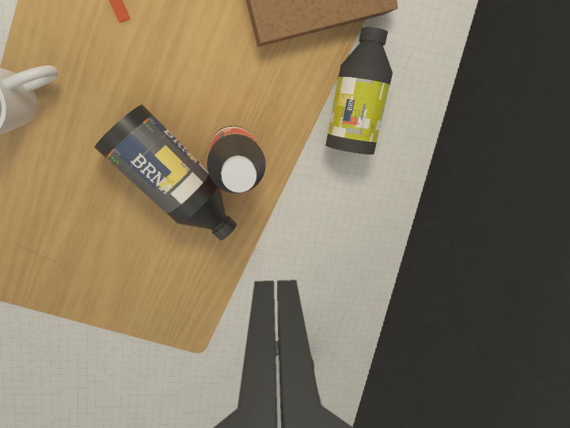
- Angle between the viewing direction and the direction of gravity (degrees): 21 degrees
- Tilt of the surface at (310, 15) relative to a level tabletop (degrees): 0 degrees
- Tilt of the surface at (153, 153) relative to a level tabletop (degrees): 21 degrees
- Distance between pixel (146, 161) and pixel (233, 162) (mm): 121 mm
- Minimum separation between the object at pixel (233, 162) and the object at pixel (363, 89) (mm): 84 mm
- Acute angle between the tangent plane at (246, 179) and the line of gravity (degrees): 90 degrees
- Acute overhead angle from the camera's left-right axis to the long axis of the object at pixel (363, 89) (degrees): 81 degrees
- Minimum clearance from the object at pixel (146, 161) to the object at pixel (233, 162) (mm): 9 mm
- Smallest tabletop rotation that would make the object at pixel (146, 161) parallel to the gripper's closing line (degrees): 50 degrees
